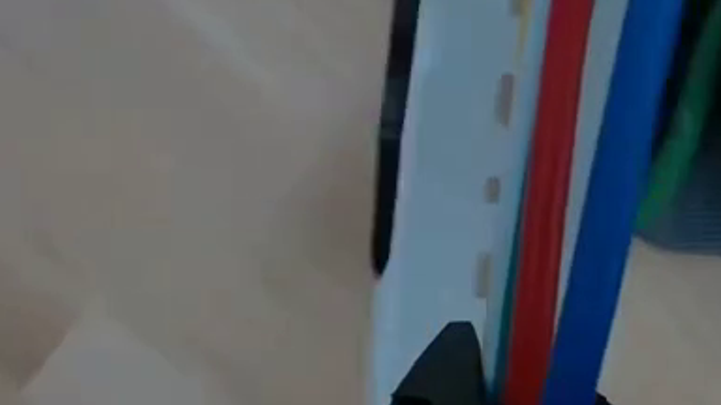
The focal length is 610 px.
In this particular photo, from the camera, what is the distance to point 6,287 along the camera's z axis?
20.9 cm

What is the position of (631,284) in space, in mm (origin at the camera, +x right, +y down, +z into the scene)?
(82, 25, 178)

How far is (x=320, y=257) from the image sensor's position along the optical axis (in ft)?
0.624

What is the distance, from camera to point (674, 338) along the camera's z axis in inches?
7.10

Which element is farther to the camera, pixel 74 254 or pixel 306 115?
pixel 74 254

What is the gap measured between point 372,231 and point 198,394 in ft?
0.276

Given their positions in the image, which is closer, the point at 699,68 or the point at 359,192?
the point at 699,68

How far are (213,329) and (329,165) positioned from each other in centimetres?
6.7

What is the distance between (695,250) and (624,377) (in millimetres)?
46

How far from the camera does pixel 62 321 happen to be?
0.209 m

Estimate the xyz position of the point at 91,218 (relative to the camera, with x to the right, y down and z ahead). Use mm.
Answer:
(-83, 5, 198)

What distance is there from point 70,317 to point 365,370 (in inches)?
3.89

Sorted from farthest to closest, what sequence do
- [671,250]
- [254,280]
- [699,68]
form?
1. [254,280]
2. [671,250]
3. [699,68]

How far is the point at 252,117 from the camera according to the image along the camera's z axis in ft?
0.599

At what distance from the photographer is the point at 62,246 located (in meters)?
0.202

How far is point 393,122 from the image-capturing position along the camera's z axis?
0.578 ft

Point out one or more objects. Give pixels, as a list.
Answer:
- white channel [449,122]
- coloured cables [614,109]

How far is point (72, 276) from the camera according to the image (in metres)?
0.204
